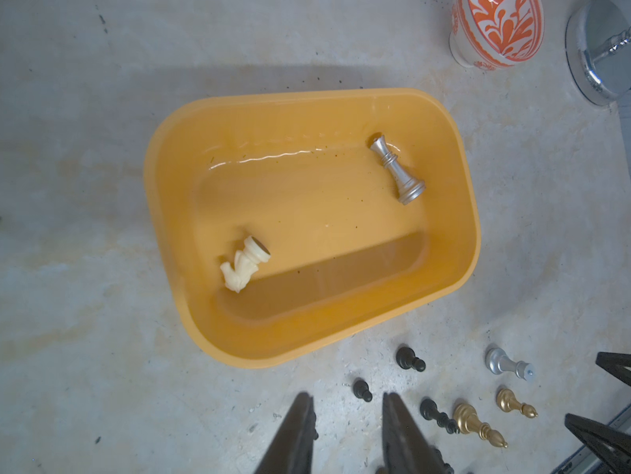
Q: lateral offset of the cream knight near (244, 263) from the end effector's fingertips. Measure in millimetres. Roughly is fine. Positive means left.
75
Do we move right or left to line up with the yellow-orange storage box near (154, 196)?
left
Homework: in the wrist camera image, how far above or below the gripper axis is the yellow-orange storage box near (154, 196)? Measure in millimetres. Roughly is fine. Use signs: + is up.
43
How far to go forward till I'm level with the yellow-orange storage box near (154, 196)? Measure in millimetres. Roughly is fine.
87
